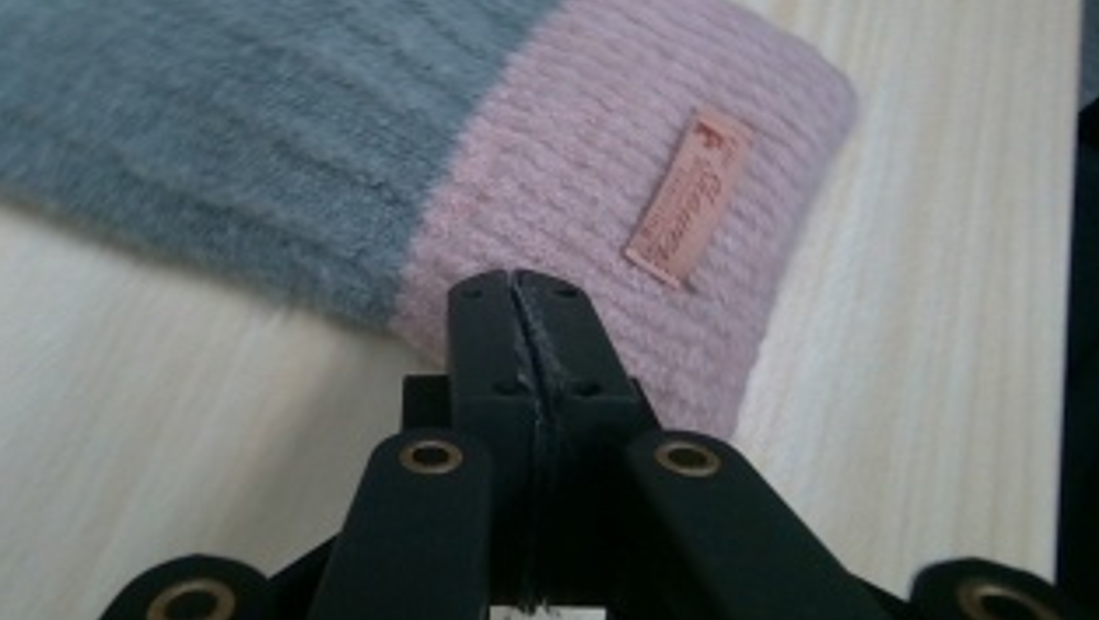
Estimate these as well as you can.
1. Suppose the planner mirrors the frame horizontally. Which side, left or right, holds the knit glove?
right
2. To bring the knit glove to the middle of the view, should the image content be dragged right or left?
right
